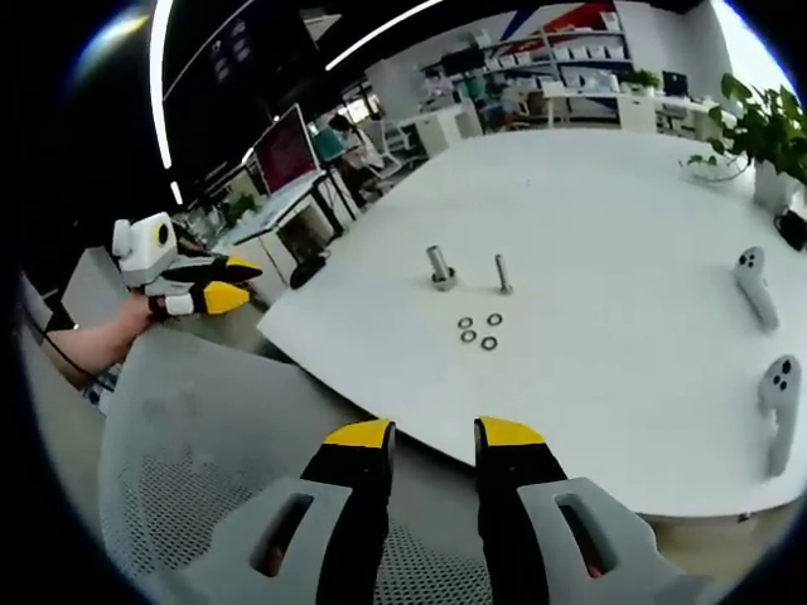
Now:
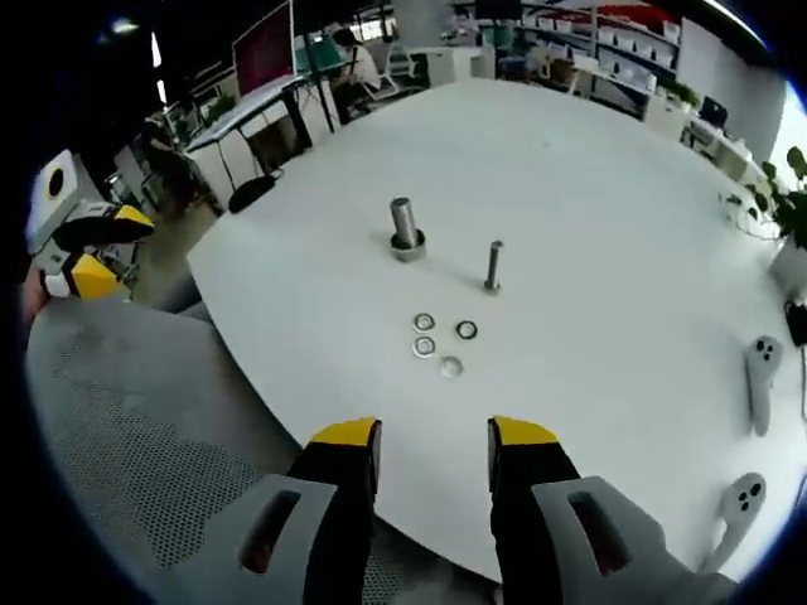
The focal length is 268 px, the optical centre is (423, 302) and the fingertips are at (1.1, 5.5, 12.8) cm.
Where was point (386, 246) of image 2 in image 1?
[428, 283]
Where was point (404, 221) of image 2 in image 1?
[438, 261]
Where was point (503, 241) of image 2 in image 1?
[504, 253]
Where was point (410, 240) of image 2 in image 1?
[444, 274]
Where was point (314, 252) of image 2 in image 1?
[375, 300]
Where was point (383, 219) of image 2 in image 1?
[423, 265]
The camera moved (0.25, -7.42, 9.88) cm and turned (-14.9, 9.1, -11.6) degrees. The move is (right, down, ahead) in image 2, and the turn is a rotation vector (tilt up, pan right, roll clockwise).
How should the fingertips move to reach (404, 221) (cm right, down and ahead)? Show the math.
In image 1: (438, 261)
Lens distortion: small
Without the rotation = (438, 261) rotated by (14.9, -9.1, 11.6) degrees = (411, 185)
Disparity in y = 185 - 221 = -36 px
Pixels from centre = 185 - 302 = -117 px
Depth = (focal length * move down - pixels from centre * move ahead) / disparity = (268 * (-7.42) - (-117) * 9.88) / (-36) = (-1988.56 - (-1155.96)) / (-36) = -832.6 / (-36) = 23.1 cm
Right of the camera ~ -1.7 cm
Down from the camera ~ -7.3 cm
Offset = (right, down, depth) - fingertips = (-1.7, -7.3, 23.1) - (1.1, 5.5, 12.8) = (-2.8, -12.8, 10.3) cm
Between the fingers? no
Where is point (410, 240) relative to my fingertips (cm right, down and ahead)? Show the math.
In image 1: (444, 274)
Lens distortion: small
Without the rotation = (444, 274) rotated by (14.9, -9.1, 11.6) degrees = (414, 201)
Disparity in y = 201 - 240 = -39 px
Pixels from centre = 201 - 302 = -101 px
Depth = (focal length * move down - pixels from centre * move ahead) / disparity = (268 * (-7.42) - (-101) * 9.88) / (-39) = (-1988.56 - (-997.88)) / (-39) = -990.68 / (-39) = 25.4 cm
Right of the camera ~ -1.3 cm
Down from the camera ~ -6.1 cm
Offset = (right, down, depth) - fingertips = (-1.3, -6.1, 25.4) - (1.1, 5.5, 12.8) = (-2.4, -11.6, 12.6) cm
Between the fingers? no
